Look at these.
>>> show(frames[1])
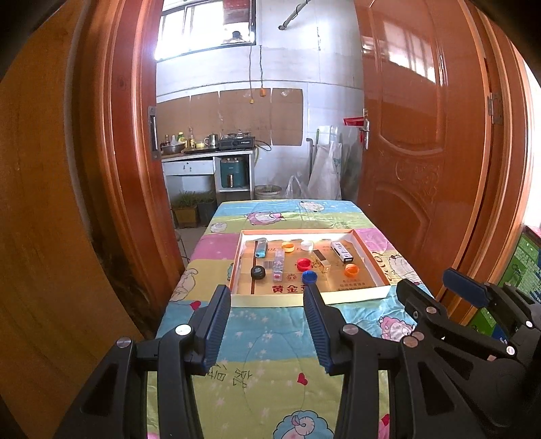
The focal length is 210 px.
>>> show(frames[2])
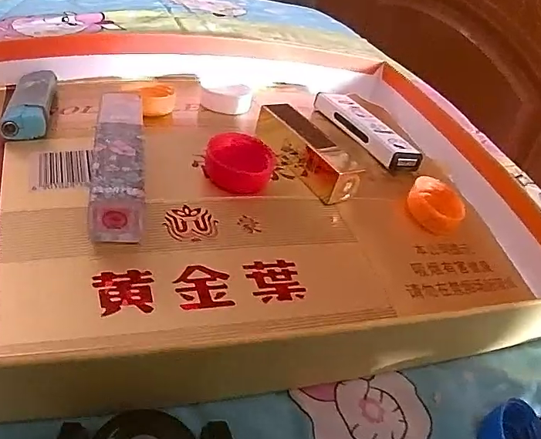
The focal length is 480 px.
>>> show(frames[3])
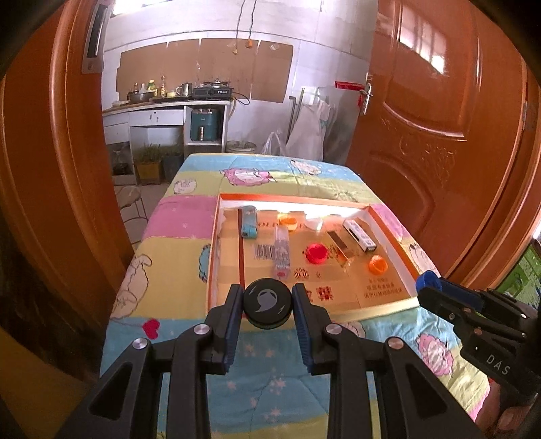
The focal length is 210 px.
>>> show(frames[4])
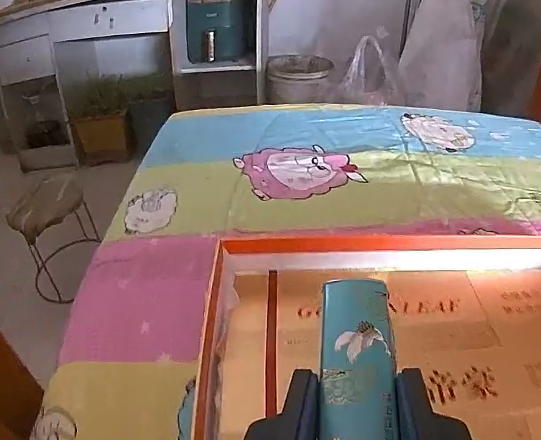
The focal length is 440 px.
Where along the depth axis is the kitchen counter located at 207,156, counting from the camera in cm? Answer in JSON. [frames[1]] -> {"answer_cm": 164.0}
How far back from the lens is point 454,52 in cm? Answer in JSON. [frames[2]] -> {"answer_cm": 71.6}
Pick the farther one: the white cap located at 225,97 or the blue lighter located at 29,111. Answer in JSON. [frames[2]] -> {"answer": "white cap"}
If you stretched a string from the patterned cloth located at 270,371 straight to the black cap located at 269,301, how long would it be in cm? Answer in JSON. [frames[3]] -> {"answer_cm": 11.2}
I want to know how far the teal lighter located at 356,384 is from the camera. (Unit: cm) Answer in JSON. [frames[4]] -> {"answer_cm": 10.7}
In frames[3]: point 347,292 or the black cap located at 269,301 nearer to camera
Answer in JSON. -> {"answer": "black cap located at 269,301"}
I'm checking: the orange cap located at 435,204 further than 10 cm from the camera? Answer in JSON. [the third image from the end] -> {"answer": true}
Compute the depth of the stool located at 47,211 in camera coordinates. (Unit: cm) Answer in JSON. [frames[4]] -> {"answer_cm": 110.4}
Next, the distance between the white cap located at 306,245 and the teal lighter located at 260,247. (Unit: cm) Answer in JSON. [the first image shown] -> {"answer_cm": 11.3}
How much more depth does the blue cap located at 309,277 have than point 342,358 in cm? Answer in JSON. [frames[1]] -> {"answer_cm": 33.0}
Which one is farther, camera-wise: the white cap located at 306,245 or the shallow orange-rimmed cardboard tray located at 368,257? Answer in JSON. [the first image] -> {"answer": "white cap"}
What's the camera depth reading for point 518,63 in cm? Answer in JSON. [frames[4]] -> {"answer_cm": 130.8}
